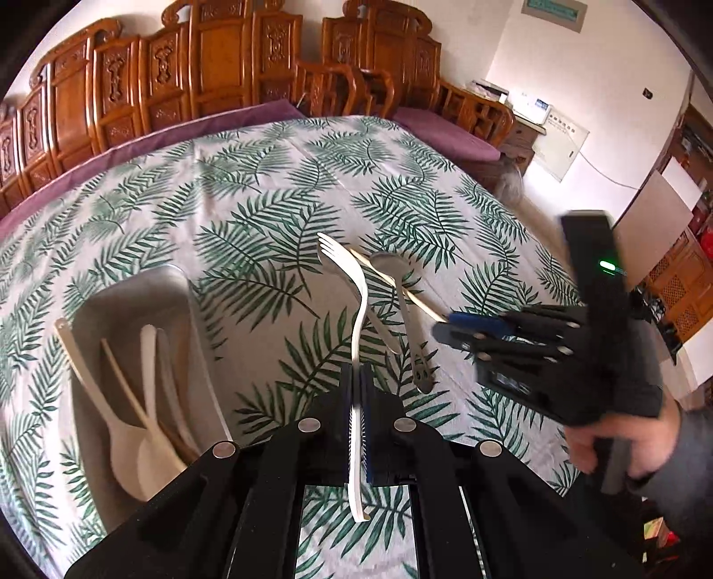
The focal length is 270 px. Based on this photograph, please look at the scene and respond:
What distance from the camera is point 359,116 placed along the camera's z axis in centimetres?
59.5

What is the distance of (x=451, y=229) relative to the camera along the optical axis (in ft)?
1.194

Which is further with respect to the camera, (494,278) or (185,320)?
(494,278)

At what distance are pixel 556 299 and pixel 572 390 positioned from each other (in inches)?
12.02

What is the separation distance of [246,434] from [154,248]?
0.240m

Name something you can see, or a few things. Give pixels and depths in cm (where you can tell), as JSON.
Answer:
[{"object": "grey tray", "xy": [178, 290], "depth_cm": 20.0}, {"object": "counter", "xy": [276, 178], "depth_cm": 36.6}, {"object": "white plastic fork", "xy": [352, 271]}]

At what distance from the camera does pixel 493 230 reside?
0.390m

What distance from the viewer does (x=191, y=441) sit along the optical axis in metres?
0.161

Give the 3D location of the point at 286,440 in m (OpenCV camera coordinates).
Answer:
(-0.020, 0.040, 0.071)

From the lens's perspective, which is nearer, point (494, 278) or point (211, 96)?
point (494, 278)

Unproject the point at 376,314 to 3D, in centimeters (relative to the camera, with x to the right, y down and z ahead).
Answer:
(1.9, 1.0, 26.0)

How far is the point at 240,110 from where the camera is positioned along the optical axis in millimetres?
832

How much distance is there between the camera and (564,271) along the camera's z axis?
0.379 m

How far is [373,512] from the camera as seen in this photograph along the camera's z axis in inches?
6.15

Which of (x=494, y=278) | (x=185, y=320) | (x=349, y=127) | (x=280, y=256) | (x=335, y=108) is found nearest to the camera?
(x=185, y=320)

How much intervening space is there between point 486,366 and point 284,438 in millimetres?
117

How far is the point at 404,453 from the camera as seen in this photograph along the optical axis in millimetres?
72

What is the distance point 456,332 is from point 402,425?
0.135 meters
